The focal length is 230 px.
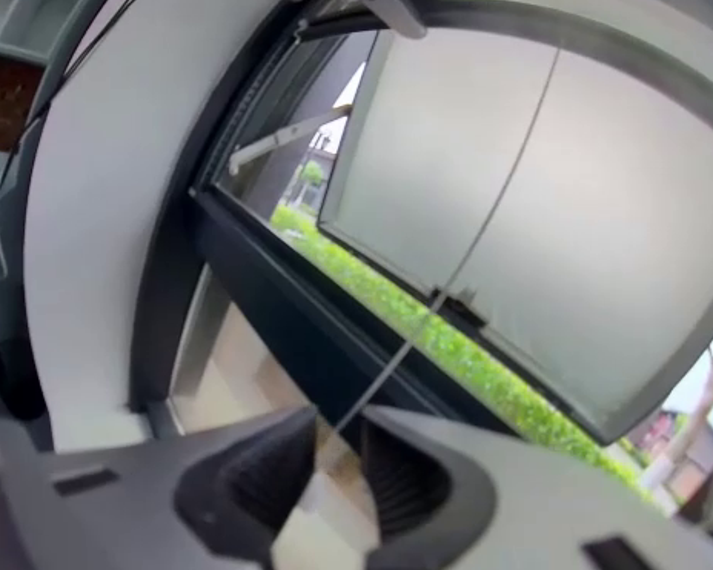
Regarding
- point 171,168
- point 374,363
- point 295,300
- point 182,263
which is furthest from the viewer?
point 182,263

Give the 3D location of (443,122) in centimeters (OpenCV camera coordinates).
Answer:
(17.4, -31.7, 39.4)

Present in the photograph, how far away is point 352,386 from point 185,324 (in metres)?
0.536

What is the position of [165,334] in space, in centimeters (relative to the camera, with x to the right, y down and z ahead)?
(-47.3, 11.9, 45.5)

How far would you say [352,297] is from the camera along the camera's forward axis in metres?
0.192

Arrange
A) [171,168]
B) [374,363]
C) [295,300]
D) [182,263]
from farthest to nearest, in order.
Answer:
[182,263]
[171,168]
[295,300]
[374,363]

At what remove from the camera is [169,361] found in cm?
50.1

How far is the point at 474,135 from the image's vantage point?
36.8 centimetres

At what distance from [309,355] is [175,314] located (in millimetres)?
469

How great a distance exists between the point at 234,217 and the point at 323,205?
311 millimetres

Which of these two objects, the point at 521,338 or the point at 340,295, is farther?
the point at 521,338

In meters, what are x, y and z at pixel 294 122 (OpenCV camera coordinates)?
(-0.124, -0.346, 0.423)

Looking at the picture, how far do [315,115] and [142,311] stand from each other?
0.584m

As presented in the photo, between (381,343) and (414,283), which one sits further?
(414,283)

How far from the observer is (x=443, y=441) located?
0.221ft

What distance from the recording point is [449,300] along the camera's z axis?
43.3 centimetres

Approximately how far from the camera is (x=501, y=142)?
1.119 feet

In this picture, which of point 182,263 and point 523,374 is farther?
point 182,263

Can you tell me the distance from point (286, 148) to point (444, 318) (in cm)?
49.6

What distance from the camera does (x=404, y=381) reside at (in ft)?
0.486

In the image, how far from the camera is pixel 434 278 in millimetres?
468

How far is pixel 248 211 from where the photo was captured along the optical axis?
0.907ft

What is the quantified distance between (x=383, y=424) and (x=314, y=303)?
0.114m
